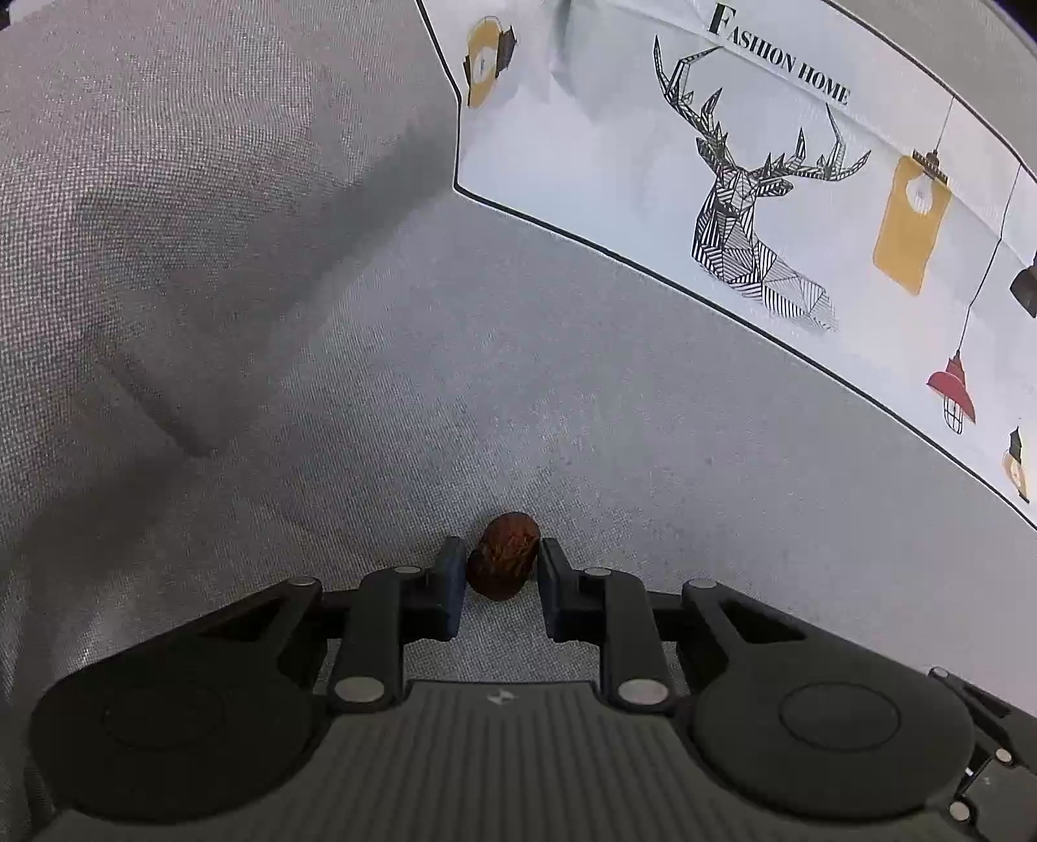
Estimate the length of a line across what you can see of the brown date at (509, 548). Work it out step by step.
True span: about 3.0 cm
Opposite edges: (482, 594), (529, 516)
Span in the image = sqrt((529 - 482)^2 + (594 - 516)^2) = 91 px
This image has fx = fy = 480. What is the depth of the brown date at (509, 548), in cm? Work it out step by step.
Depth = focal length * true span / span in the image = 480 * 3.0 / 91 = 15.8 cm
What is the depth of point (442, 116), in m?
0.20
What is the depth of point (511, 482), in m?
0.19
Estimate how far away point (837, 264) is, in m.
0.29
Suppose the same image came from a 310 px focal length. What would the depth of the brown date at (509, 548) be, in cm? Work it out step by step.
Depth = focal length * true span / span in the image = 310 * 3.0 / 91 = 10.2 cm
